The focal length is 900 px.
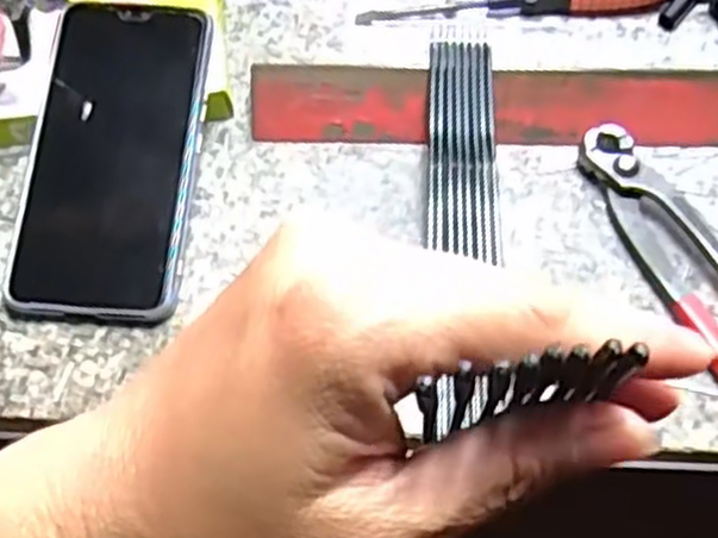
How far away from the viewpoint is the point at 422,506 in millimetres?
167

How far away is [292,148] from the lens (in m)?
0.454

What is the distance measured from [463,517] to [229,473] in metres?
0.045

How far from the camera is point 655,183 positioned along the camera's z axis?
0.416 metres

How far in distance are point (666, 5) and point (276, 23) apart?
0.211m

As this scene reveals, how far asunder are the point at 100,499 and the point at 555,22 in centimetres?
39.8

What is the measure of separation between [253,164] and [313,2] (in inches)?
4.61

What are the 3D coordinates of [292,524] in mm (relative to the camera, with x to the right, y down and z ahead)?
(-12, 47, 163)

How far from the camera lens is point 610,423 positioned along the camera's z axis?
16.7 centimetres

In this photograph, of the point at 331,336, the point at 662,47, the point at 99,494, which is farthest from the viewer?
the point at 662,47

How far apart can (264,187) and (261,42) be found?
99 mm

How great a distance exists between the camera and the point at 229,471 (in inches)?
6.49

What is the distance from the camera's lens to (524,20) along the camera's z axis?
0.498m

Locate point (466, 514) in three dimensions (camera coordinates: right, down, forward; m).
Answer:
(0.020, 0.046, 0.168)

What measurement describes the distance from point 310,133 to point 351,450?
30.8 cm

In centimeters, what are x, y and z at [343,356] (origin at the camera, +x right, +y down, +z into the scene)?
(-0.3, 1.5, 15.5)

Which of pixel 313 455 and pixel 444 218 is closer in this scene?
pixel 313 455

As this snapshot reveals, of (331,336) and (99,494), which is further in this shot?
(99,494)

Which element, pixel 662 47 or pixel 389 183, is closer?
pixel 389 183

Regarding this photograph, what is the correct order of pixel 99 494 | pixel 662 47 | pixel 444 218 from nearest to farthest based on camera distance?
1. pixel 99 494
2. pixel 444 218
3. pixel 662 47

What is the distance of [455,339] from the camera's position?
0.525 feet

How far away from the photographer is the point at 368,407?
158 mm

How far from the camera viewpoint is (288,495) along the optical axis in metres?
0.162
